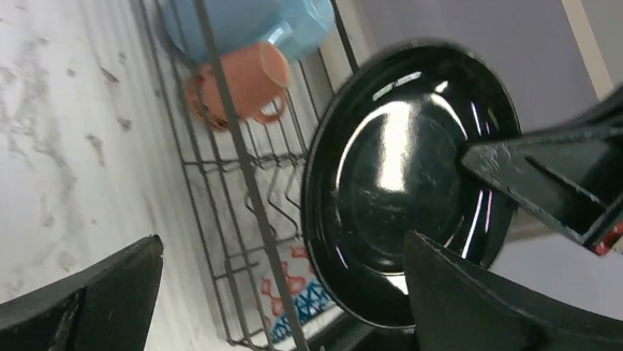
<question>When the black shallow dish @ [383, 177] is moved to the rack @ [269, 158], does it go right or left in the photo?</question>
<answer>Left</answer>
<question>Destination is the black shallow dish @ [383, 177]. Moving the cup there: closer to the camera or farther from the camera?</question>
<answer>Closer</answer>
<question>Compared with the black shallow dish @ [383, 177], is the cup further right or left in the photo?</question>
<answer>Left</answer>
